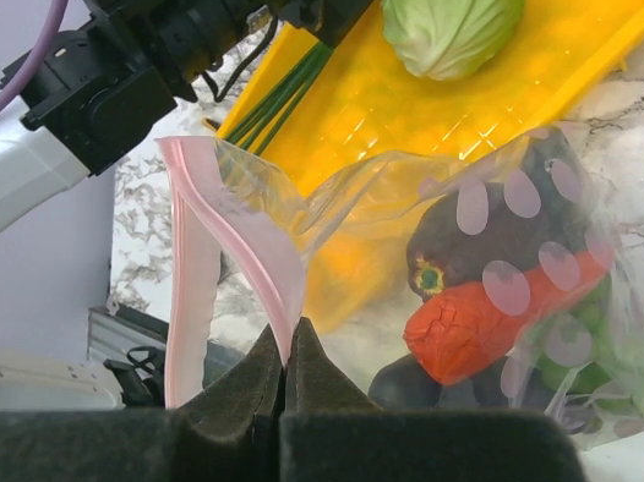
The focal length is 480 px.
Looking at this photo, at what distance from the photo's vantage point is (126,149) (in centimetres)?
32.3

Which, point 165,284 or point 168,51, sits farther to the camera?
point 165,284

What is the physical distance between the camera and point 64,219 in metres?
0.764

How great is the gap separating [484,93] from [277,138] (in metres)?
0.227

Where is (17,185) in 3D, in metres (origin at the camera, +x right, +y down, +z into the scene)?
(-0.189, -0.035, 0.293)

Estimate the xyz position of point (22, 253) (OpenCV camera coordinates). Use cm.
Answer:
(-45.9, 1.9, 72.1)

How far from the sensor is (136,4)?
0.933ft

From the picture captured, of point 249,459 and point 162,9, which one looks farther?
point 162,9

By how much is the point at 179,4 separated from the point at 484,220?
0.759 feet

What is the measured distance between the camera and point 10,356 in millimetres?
416

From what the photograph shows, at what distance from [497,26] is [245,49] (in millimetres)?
325

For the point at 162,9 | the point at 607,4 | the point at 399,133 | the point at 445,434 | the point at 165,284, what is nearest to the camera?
the point at 445,434

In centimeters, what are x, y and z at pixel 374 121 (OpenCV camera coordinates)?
(5.0, -11.4, 46.8)

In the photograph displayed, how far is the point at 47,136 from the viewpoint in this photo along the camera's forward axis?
0.287 meters

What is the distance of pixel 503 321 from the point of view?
0.731 ft

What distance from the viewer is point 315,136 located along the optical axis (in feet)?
1.679

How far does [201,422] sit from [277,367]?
3.1 cm

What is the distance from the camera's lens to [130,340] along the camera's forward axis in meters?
0.746

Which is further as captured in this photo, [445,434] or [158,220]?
[158,220]

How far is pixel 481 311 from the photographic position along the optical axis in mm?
220

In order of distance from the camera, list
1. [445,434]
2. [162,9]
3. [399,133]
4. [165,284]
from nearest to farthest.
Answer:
[445,434], [162,9], [399,133], [165,284]

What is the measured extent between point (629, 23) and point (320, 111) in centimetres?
28.0

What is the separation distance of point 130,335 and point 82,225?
0.668 ft
